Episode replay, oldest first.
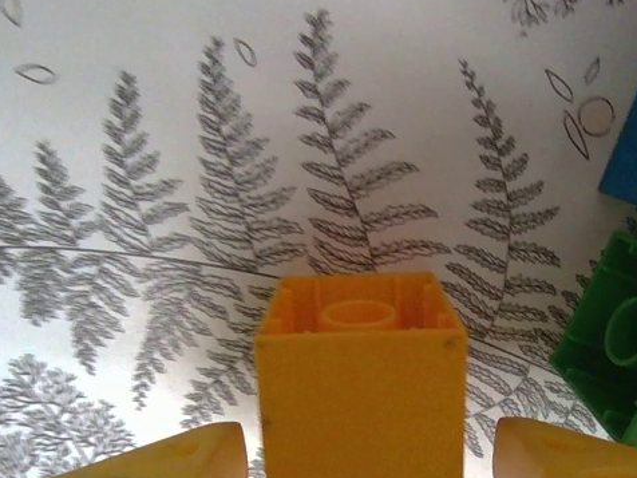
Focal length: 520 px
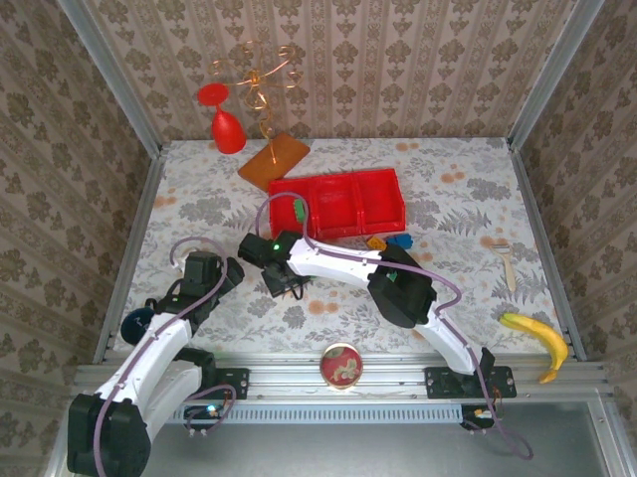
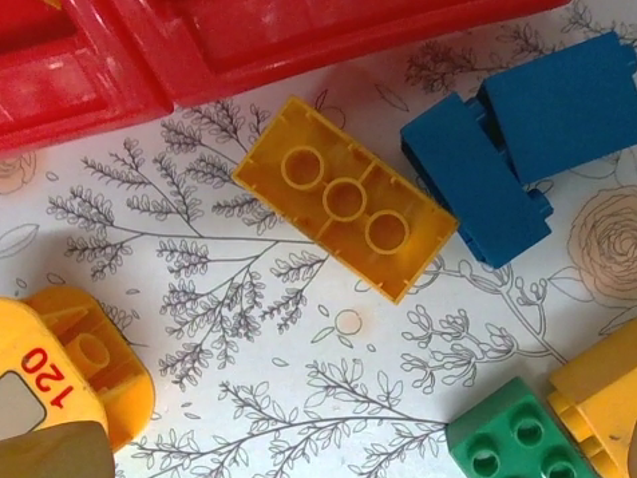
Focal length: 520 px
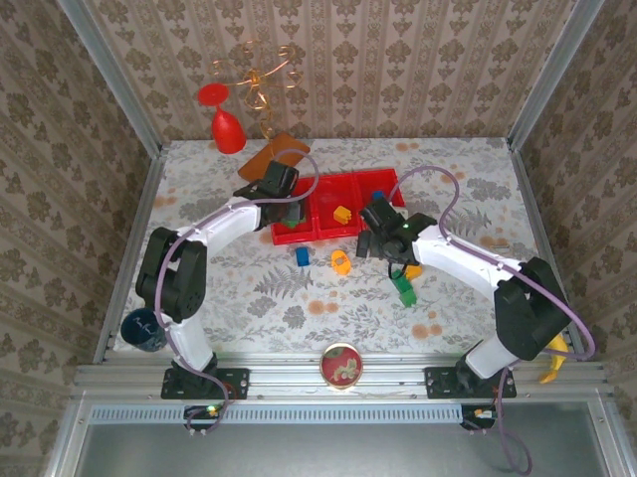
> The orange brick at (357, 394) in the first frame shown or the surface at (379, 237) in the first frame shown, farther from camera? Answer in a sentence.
Of the orange brick at (357, 394) in the first frame shown and the surface at (379, 237) in the first frame shown, the more distant from the viewpoint is the surface at (379, 237) in the first frame shown.
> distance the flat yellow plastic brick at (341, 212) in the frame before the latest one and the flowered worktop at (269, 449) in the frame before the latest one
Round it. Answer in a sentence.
distance from the flat yellow plastic brick at (341, 212) in the frame before the latest one to the flowered worktop at (269, 449) in the frame before the latest one is roughly 3in
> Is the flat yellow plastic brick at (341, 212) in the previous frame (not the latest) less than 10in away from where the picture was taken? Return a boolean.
True
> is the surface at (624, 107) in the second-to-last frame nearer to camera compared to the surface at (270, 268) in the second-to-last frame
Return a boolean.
True
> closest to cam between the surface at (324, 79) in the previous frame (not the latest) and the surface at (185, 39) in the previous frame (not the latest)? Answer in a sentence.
When the surface at (324, 79) in the previous frame (not the latest) and the surface at (185, 39) in the previous frame (not the latest) are compared by distance to the camera, the closer is the surface at (185, 39) in the previous frame (not the latest).
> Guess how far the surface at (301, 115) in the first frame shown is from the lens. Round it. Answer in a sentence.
Seen from the camera, the surface at (301, 115) in the first frame shown lies at a depth of 4in.
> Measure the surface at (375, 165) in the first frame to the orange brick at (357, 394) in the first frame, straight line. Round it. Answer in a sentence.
Going straight from the surface at (375, 165) in the first frame to the orange brick at (357, 394) in the first frame covers 2in.
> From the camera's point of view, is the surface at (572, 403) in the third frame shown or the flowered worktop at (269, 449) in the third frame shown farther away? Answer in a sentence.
Ranking the flowered worktop at (269, 449) in the third frame shown and the surface at (572, 403) in the third frame shown by depth, the farther comes out as the flowered worktop at (269, 449) in the third frame shown.
